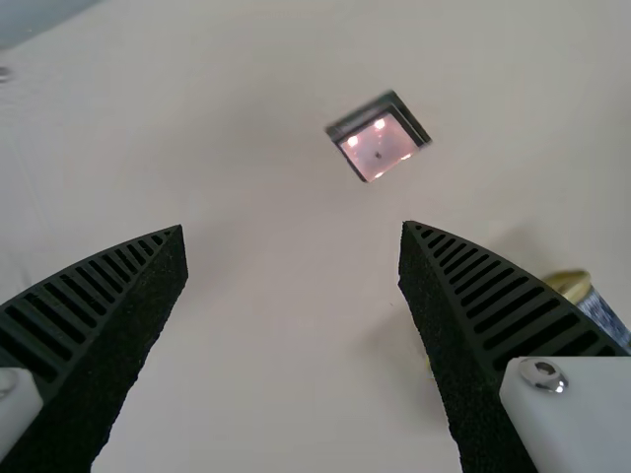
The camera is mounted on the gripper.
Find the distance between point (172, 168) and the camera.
0.279 m.
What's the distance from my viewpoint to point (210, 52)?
0.302 m.
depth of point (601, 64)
0.300 m.
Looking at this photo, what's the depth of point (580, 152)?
0.284 m.
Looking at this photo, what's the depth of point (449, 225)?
0.270 m.
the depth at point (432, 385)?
0.248 m.
